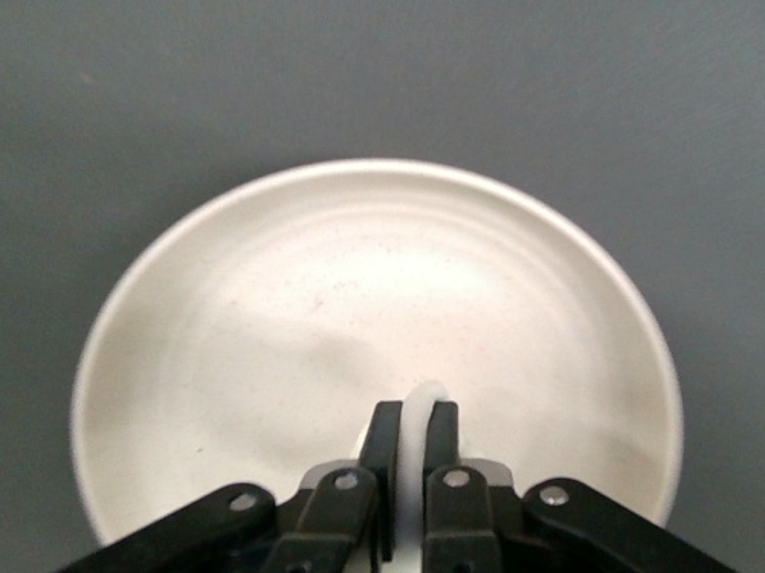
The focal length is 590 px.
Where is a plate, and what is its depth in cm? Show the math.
Pixel: (330, 286)
Edge pixels: (83, 355), (661, 336)
Size in the image = √((661 - 83)² + (355 - 336)²) = 578 px
Physical size ≈ 19.8 cm
Depth = focal length · physical size / size in the image = 590 · 19.8 / 578 = 20.2 cm
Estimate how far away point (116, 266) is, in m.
0.214
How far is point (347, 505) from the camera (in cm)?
11.0
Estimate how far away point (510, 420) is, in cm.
22.8
